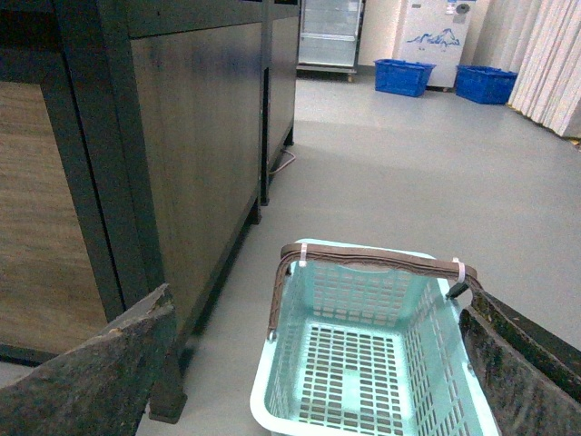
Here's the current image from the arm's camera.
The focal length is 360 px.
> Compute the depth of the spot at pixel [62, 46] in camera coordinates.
30.9 cm
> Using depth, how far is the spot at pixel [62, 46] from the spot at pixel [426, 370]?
65.7 cm
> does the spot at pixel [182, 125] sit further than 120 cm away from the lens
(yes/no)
no
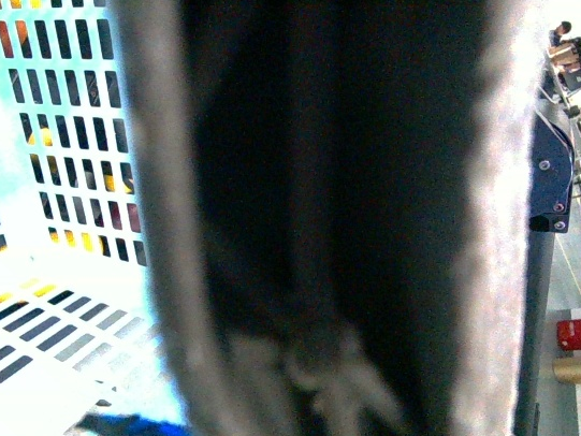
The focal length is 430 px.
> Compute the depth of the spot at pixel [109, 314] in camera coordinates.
28.5 cm
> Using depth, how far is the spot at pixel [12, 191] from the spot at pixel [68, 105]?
8.0 cm
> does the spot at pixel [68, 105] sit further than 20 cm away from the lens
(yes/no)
yes
